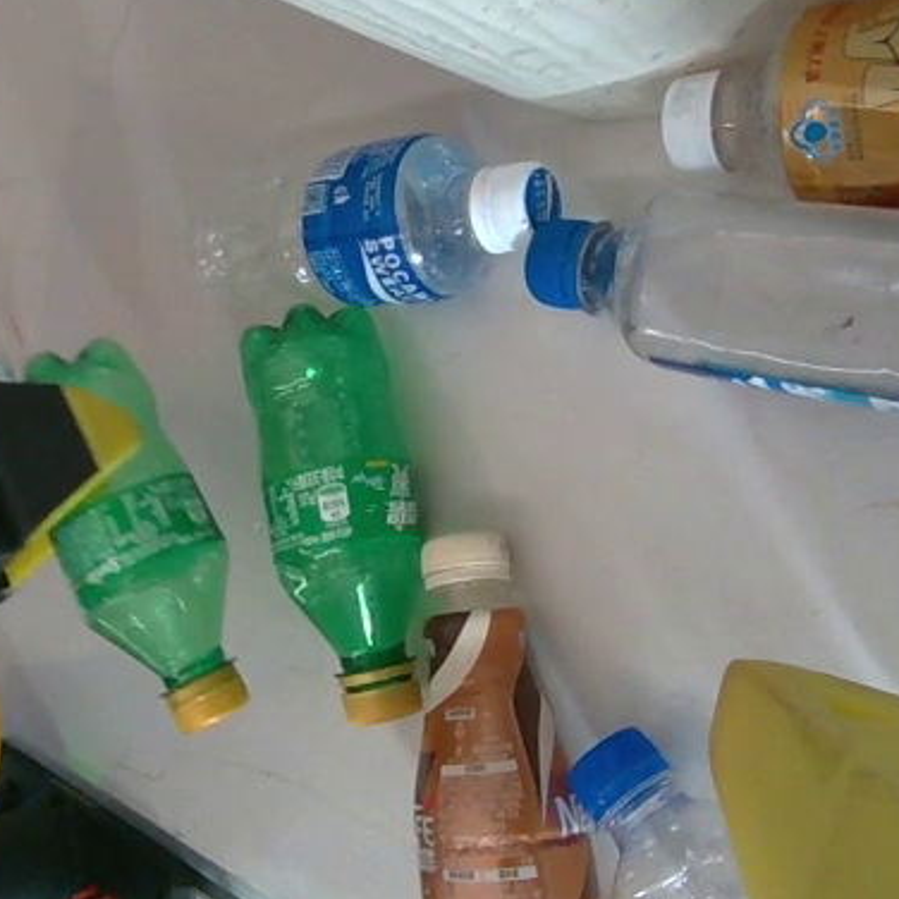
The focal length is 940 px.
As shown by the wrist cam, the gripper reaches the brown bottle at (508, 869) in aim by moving down.
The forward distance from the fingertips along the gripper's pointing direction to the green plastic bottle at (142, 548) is 210 millimetres.
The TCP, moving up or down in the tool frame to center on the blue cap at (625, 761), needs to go 167 millimetres down.
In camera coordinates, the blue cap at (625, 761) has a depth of 290 millimetres.
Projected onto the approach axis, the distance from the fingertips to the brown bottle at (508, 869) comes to 119 millimetres.
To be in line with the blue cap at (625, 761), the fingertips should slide 85 millimetres right.
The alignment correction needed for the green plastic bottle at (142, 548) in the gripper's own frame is 77 millimetres left and 143 millimetres down.
